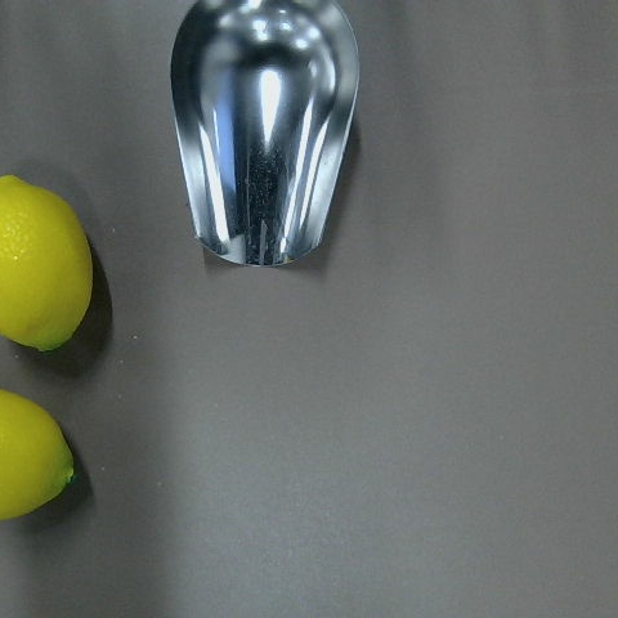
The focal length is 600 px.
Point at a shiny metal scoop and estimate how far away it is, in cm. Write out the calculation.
Pixel: (265, 70)
Opposite edges: (178, 132), (348, 132)
Apparent size = 348 - 178 = 170 px
Actual size: about 9.1 cm
Depth = focal length * actual size / apparent size = 600 * 9.1 / 170 = 32.1 cm
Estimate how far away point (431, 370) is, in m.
0.35
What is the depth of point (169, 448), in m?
0.36
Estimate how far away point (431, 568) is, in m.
0.36
